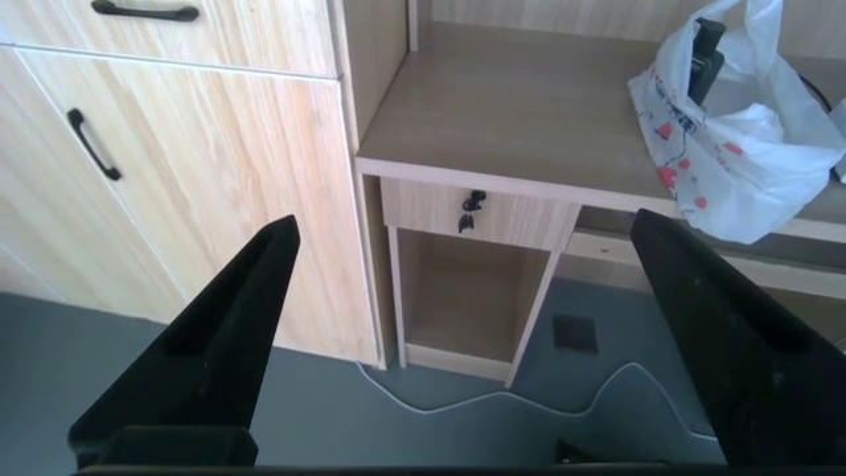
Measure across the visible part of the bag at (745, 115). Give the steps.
Real span: about 23.3 cm
Opposite edges: (653, 158), (806, 88)
Apparent span = sqrt((806 - 653)^2 + (158 - 88)^2) = 168 px
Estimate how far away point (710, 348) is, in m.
0.093
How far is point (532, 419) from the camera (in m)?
0.986
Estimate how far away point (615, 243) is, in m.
0.618
